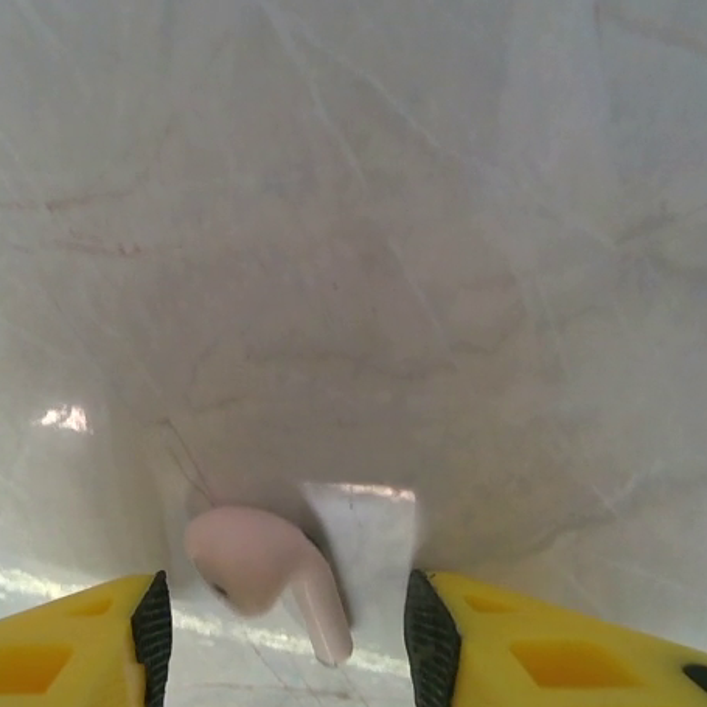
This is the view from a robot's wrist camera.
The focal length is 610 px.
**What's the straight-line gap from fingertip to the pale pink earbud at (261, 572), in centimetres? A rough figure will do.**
Around 1 cm.

